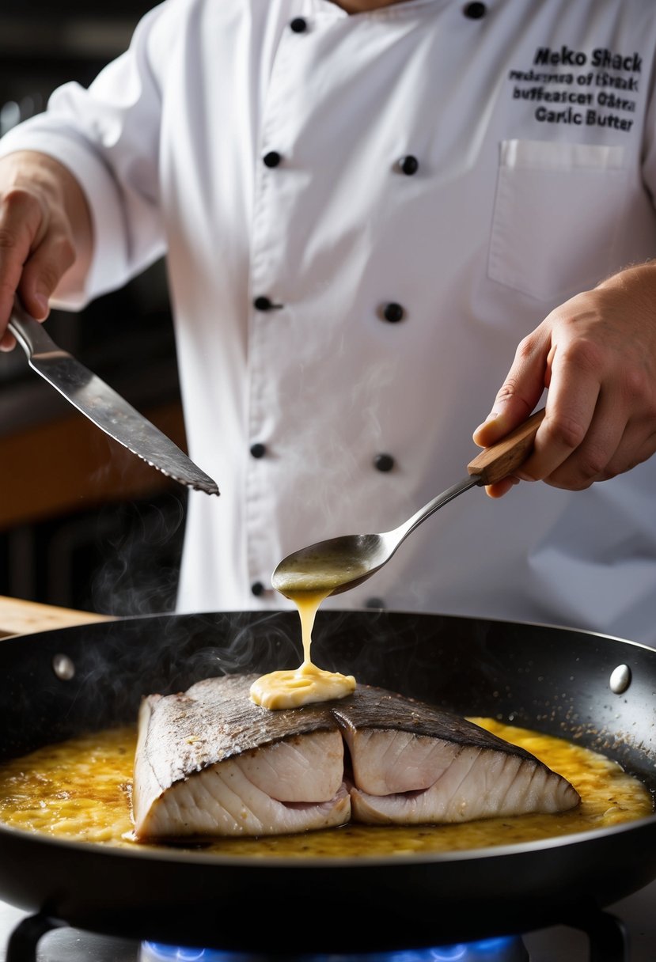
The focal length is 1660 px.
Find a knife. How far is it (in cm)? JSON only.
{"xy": [104, 404], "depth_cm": 90.0}
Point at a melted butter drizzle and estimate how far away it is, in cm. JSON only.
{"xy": [307, 672], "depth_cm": 88.8}
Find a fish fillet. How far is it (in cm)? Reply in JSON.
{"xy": [321, 766], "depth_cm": 82.4}
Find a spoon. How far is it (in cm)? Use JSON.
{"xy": [379, 548], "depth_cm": 89.6}
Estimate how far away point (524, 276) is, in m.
1.04
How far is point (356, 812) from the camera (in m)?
0.83
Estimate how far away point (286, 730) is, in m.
0.82
